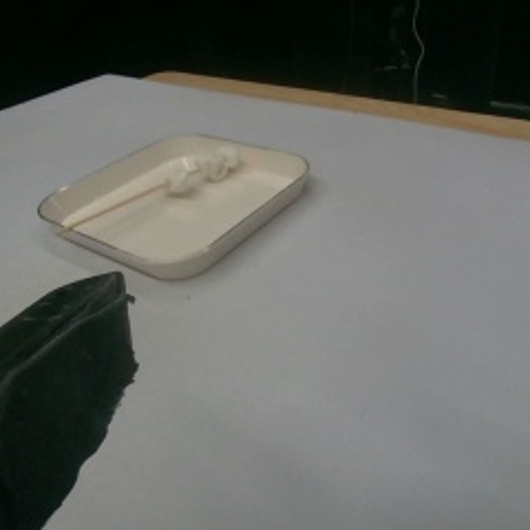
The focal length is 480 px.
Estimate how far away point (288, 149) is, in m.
0.417
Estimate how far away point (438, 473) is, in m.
0.175
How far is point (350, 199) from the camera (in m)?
0.339
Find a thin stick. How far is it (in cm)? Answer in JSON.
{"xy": [162, 186], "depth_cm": 37.2}
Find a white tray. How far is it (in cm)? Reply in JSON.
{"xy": [168, 235], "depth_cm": 31.5}
